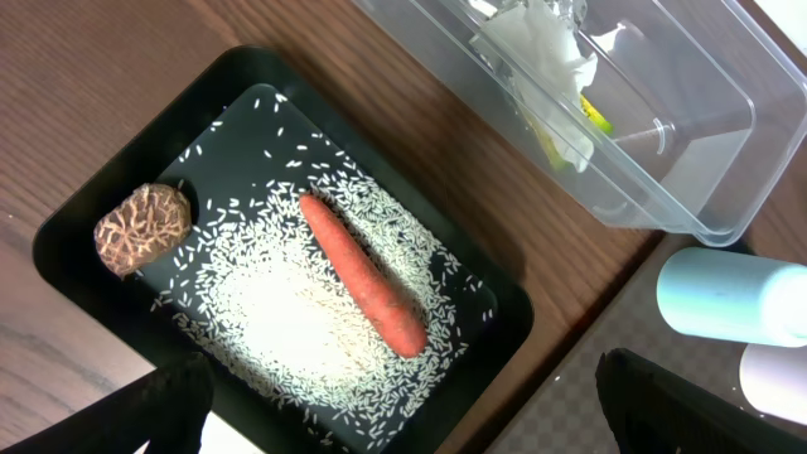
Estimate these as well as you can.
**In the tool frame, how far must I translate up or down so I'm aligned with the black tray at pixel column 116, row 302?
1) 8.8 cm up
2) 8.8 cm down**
2

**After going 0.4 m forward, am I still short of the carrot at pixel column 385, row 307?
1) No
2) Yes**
1

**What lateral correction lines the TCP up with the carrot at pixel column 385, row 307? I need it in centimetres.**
1.3 cm to the left

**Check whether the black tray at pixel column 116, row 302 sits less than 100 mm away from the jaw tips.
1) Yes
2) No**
2

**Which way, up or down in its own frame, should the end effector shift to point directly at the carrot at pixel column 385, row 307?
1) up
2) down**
2

